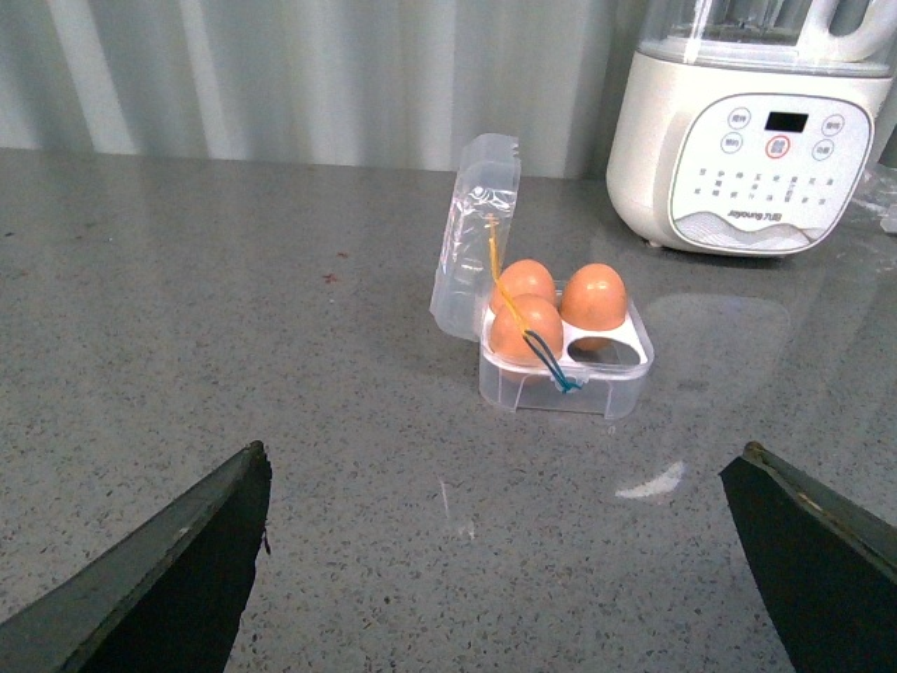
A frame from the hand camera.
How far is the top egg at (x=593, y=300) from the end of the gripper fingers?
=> 25.3 centimeters
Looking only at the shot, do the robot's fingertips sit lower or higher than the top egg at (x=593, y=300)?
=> lower
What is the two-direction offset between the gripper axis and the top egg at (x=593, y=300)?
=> right by 7.9 centimeters and down by 7.6 centimeters
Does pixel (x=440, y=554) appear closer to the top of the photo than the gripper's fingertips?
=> no
